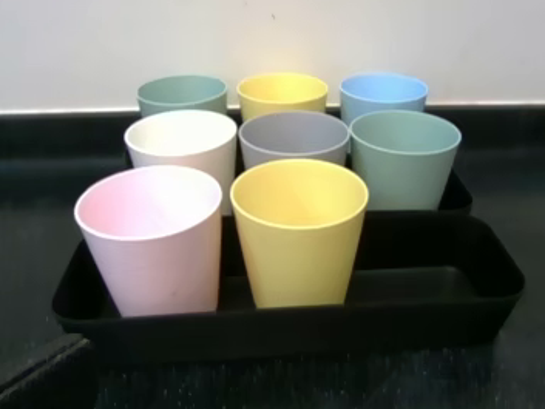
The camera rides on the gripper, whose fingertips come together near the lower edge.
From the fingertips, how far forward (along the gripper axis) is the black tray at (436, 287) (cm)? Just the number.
22.4
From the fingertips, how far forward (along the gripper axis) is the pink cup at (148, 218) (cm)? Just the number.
19.3
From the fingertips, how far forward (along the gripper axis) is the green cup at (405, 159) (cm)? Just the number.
25.1
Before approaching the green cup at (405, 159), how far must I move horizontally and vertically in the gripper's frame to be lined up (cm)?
right 4.9, down 3.8
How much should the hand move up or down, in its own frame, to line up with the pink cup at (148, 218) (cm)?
down 5.8
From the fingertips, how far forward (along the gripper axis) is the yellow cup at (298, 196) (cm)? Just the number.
21.5
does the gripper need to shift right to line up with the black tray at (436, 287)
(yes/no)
Yes
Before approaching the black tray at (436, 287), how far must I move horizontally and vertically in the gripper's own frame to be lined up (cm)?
right 7.5, down 12.1
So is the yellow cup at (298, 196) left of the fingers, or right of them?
left
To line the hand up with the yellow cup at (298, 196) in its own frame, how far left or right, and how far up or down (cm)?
left 1.9, down 5.1
